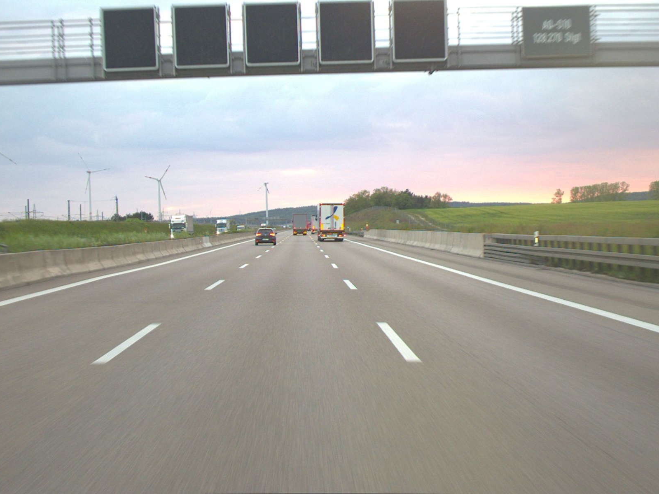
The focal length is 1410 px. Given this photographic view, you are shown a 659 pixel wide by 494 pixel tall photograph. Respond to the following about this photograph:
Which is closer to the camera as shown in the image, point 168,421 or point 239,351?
point 168,421

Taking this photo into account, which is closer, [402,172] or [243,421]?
[243,421]

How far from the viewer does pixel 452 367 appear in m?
16.6

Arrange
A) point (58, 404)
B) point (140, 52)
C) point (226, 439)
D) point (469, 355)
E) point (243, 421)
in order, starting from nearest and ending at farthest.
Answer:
point (226, 439), point (243, 421), point (58, 404), point (469, 355), point (140, 52)

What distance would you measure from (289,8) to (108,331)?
1567 cm

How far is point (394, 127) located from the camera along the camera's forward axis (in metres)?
36.3

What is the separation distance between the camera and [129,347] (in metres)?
19.4

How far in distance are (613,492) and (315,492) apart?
1.84 metres

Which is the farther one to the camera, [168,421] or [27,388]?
[27,388]

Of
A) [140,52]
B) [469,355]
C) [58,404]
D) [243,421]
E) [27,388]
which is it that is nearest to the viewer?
[243,421]

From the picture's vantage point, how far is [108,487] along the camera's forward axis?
8.87 metres

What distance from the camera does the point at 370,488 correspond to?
8.77 meters

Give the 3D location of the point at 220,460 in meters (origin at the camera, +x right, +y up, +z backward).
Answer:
(-0.76, -1.49, -9.90)

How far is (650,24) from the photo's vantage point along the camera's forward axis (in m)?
36.5

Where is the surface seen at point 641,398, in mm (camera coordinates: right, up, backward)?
(2949, -1417, -13353)

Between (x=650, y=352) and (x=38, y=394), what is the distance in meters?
8.45

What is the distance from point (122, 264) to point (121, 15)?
18.3 metres

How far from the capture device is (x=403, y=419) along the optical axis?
471 inches

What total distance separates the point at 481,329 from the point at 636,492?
1396 centimetres

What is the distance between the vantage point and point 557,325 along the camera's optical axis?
23639 millimetres

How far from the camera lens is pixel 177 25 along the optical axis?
3605cm

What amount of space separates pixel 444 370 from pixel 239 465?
22.3ft

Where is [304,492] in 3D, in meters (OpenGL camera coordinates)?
(-0.16, -1.50, -8.70)
